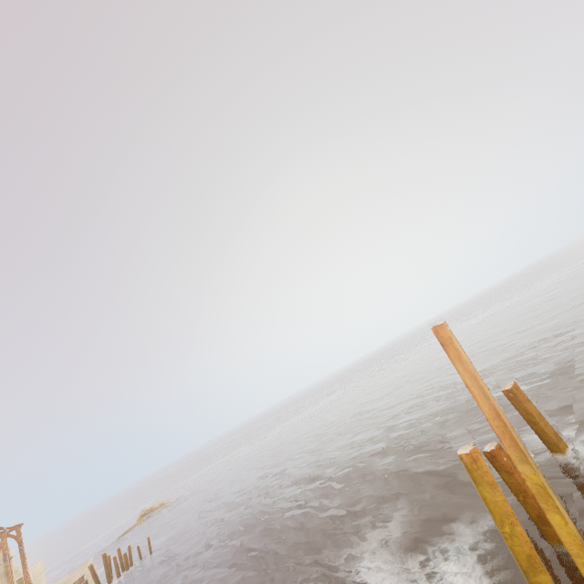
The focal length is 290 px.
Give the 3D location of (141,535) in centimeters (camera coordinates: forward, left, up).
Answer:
(3709, 1907, -3089)

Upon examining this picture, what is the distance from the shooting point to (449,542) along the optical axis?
30.4ft

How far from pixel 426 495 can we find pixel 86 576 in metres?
24.8

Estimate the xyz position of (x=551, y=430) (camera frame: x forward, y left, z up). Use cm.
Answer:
(891, -793, -422)

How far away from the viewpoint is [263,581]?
12.7m

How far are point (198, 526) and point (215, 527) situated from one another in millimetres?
4831

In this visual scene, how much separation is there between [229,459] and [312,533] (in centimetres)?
6359

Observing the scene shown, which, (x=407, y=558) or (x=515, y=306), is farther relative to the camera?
(x=515, y=306)

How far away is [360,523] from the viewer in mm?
13016

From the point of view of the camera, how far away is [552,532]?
6.42 metres

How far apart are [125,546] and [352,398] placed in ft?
131

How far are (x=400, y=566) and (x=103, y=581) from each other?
31093 millimetres

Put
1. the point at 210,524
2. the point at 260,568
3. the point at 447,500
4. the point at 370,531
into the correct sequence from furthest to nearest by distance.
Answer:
the point at 210,524, the point at 260,568, the point at 370,531, the point at 447,500

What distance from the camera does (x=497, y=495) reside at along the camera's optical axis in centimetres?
564

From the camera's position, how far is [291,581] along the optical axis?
11.6 meters

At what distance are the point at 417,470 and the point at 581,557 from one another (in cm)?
1045

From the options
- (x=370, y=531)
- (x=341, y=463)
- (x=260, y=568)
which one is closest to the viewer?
(x=370, y=531)

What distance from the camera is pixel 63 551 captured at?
224 feet

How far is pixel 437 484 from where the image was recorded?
1271cm

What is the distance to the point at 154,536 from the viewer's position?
107ft

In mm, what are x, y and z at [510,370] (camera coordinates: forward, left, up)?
(22281, -16676, -6023)

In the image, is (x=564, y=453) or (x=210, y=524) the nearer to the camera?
(x=564, y=453)

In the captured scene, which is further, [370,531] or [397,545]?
[370,531]
